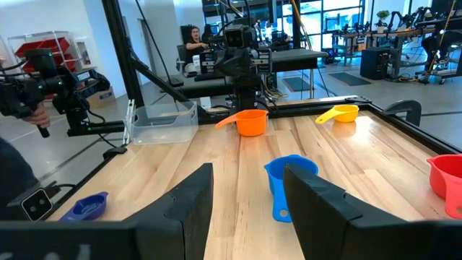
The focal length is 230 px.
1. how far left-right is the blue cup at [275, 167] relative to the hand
It comes to 6.8 centimeters right.
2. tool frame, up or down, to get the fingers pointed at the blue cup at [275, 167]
It's down.
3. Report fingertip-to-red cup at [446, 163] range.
Approximately 40.6 centimeters.
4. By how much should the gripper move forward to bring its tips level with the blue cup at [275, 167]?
Looks like 25.7 centimeters.
